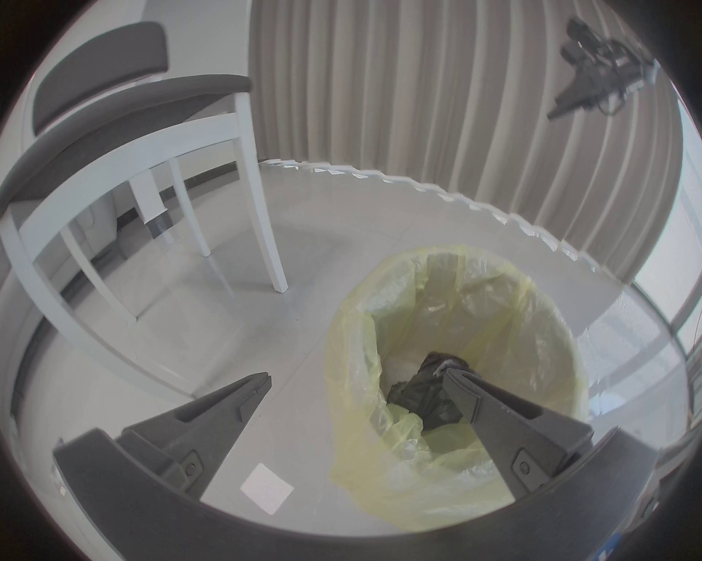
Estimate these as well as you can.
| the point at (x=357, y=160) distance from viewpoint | 125.0 centimeters |
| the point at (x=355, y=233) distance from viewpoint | 68.7 centimeters |
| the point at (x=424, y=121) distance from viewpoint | 87.0 centimeters |
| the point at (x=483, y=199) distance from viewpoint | 96.5 centimeters |
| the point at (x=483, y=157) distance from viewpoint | 80.7 centimeters |
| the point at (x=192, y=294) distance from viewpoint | 46.6 centimeters |
